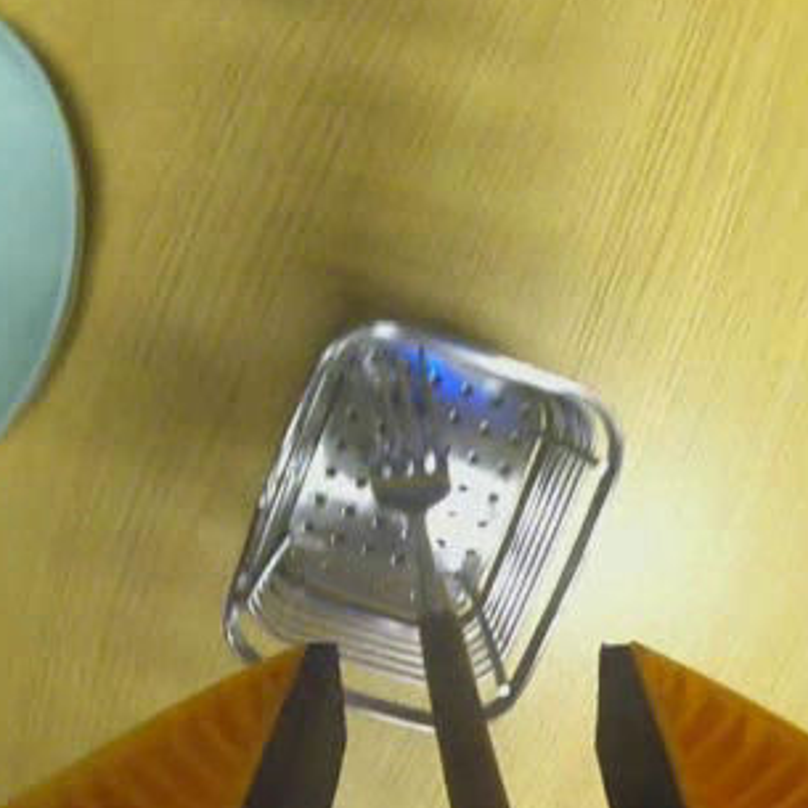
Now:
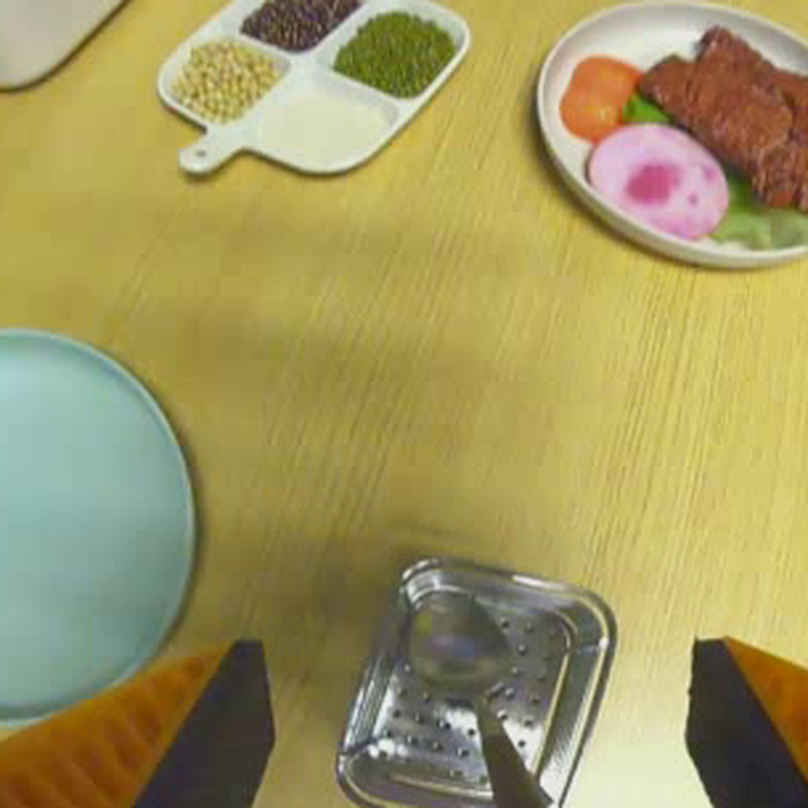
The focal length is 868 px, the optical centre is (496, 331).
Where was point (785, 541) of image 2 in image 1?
out of view
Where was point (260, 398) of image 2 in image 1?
[180, 72]
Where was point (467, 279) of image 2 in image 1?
out of view
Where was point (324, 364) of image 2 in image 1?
[267, 31]
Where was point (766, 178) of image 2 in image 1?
out of view
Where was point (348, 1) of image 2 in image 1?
out of view
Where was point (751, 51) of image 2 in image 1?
out of view
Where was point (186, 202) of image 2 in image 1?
out of view
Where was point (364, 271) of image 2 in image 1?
out of view
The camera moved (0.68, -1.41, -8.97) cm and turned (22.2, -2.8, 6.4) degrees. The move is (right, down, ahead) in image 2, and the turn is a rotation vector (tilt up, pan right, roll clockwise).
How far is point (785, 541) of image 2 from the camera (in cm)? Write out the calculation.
Match in image 1: out of view, so can't triangulate
Estimated depth: about 36.9 cm
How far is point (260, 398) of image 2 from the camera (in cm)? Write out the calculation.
Match in image 1: (180, 72)
Lens distortion: too large to triangulate
Estimated depth: about 40.2 cm
